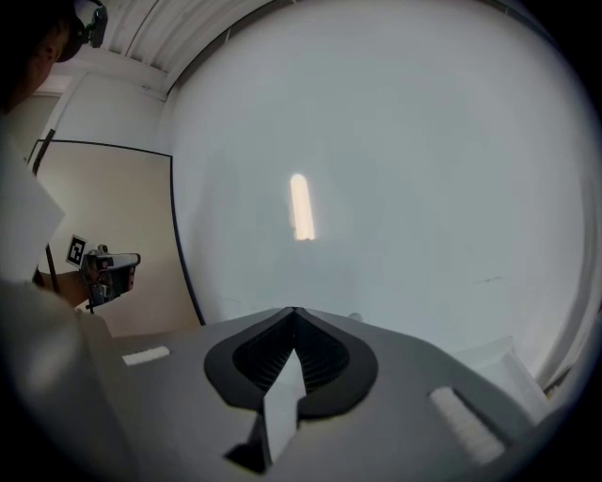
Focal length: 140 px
So how far is pixel 404,210 from pixel 259,216?
A: 5.2 inches
B: 15.2 inches
C: 26.0 inches
D: 8.9 inches
Answer: B
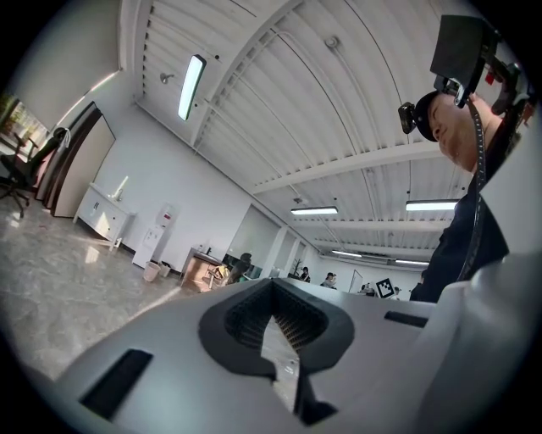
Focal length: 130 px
So how far is pixel 230,166 from pixel 331,111?
A: 105.2 inches
B: 185.2 inches
C: 33.9 inches
D: 59.7 inches
Answer: A
